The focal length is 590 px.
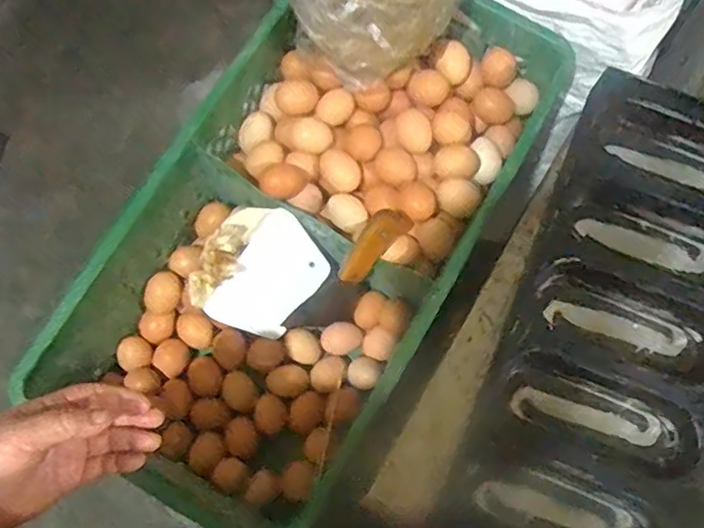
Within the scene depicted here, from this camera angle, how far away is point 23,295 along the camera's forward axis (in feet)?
4.361

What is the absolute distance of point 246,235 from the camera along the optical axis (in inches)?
28.04

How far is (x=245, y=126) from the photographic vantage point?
73.9cm

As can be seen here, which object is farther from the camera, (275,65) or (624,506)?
(275,65)

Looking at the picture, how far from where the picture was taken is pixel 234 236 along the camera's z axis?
2.311 feet

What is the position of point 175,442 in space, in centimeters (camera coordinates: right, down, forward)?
(-20.5, 21.0, 67.5)

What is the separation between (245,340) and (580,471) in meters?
0.409

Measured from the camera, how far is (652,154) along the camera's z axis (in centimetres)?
64.7

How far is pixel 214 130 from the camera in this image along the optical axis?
0.695 m

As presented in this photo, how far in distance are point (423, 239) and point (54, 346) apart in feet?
1.355

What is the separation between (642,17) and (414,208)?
32.0 centimetres

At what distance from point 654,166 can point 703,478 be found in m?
0.324

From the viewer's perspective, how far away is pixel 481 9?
73.2 centimetres

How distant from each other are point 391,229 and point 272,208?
15.9cm

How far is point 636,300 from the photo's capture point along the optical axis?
589 millimetres

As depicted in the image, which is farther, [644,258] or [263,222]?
[263,222]

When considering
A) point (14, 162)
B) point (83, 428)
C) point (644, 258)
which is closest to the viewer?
point (83, 428)

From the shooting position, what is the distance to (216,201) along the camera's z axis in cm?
75.8

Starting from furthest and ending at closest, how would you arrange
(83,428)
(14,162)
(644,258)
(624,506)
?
(14,162)
(644,258)
(624,506)
(83,428)

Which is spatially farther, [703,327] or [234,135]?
[234,135]

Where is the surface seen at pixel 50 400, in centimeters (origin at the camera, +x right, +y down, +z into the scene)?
(-21.0, 9.6, 40.8)

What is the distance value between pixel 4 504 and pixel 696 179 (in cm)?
69.4

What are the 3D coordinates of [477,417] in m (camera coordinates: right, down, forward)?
(0.123, 0.150, 0.561)
